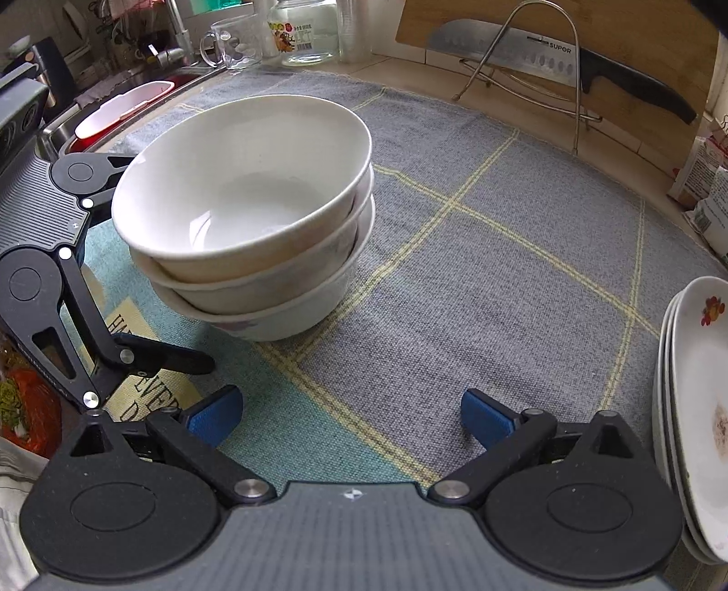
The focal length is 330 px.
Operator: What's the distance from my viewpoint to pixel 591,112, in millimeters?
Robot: approximately 243 millimeters
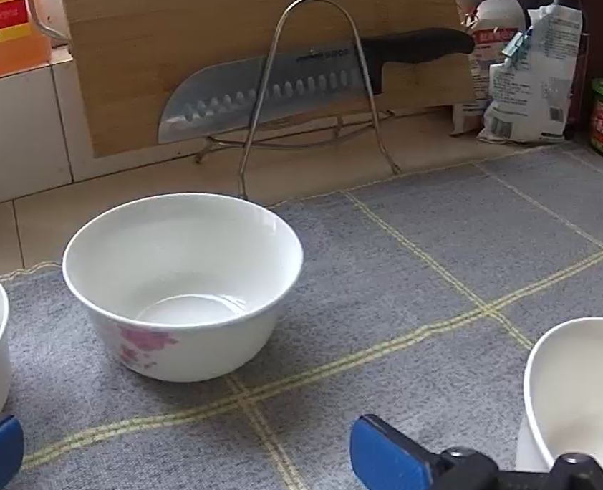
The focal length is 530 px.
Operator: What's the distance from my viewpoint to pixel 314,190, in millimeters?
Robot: approximately 420 millimeters
